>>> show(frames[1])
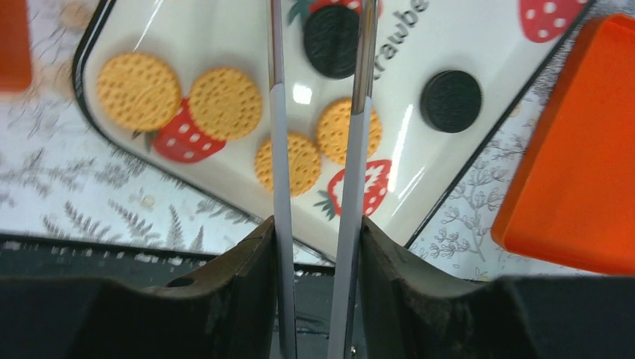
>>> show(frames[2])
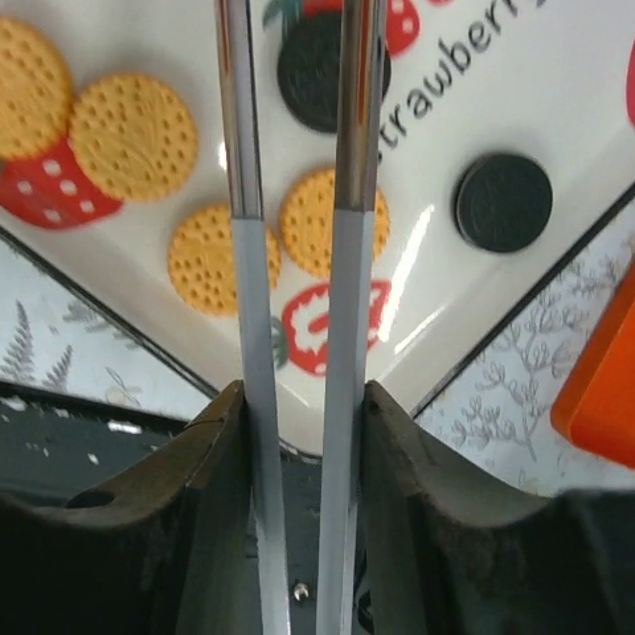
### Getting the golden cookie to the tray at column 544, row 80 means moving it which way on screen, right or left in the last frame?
right

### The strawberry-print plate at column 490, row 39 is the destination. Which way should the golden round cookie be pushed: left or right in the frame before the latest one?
right

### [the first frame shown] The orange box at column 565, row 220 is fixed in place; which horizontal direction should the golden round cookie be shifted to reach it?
right

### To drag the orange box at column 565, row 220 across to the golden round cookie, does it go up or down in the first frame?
up

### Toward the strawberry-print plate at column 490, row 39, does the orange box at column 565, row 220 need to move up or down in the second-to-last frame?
up

